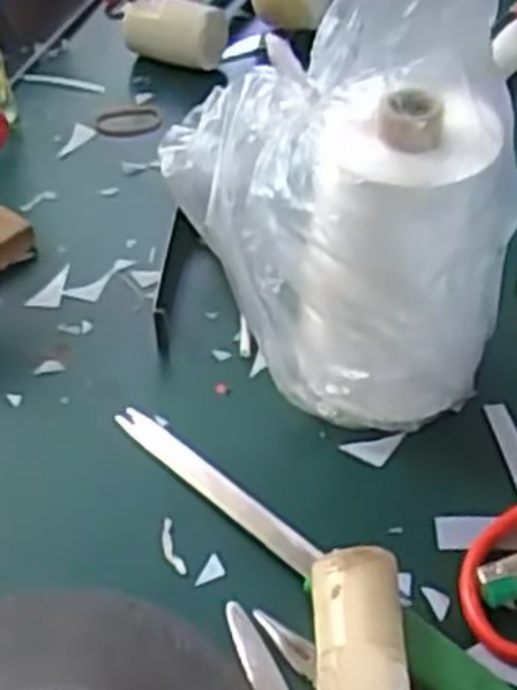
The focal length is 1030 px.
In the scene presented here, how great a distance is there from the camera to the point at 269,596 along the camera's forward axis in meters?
0.50

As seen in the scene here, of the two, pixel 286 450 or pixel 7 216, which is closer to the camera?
pixel 286 450

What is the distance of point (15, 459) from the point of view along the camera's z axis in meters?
0.57

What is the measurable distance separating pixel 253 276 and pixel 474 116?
14.1 centimetres

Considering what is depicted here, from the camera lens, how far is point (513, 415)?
58.0 cm

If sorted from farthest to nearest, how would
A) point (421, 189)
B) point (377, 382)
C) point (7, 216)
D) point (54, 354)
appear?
point (7, 216) > point (54, 354) > point (377, 382) > point (421, 189)

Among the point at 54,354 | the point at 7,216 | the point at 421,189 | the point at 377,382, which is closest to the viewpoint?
the point at 421,189

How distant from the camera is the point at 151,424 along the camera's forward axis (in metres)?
0.57

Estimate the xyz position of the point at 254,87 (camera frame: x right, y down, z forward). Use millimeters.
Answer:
(-3, -138, 572)

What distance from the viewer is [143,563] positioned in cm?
51.8

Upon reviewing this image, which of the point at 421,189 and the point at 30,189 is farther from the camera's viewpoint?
the point at 30,189

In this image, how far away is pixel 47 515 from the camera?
54.3 cm

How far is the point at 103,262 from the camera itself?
2.251 ft

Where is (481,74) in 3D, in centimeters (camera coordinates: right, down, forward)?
(11.4, -13.7, 54.9)

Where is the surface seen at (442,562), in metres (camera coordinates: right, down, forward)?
(0.093, 0.111, 0.521)

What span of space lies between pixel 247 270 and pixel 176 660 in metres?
0.22

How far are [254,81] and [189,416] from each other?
0.19 meters

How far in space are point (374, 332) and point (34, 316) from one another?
0.764 feet

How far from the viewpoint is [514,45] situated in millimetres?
856

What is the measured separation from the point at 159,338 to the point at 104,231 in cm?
11.9

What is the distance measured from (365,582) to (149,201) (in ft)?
1.22

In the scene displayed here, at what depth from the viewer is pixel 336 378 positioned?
558 mm

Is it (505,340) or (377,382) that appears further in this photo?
(505,340)
